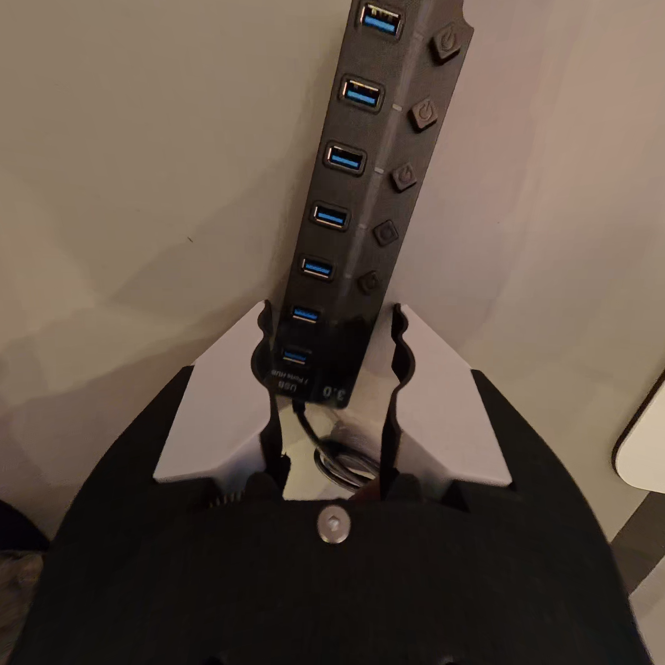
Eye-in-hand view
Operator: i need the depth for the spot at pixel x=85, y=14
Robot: About 11.5cm.
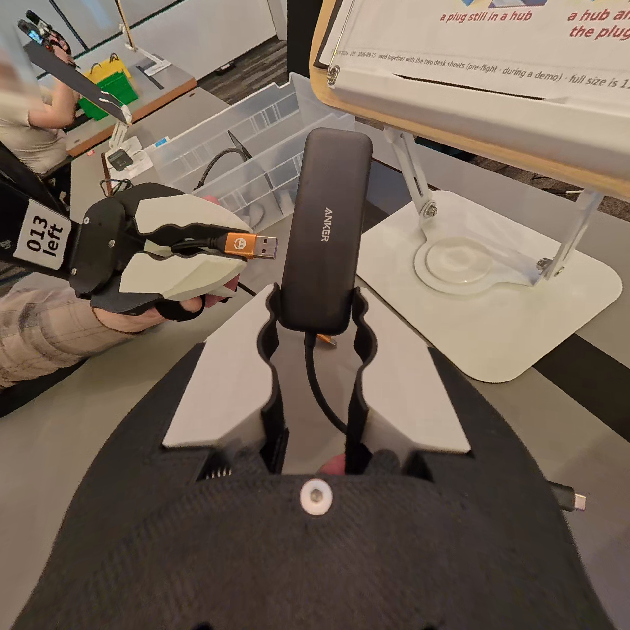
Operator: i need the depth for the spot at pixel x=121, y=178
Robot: About 102.3cm.
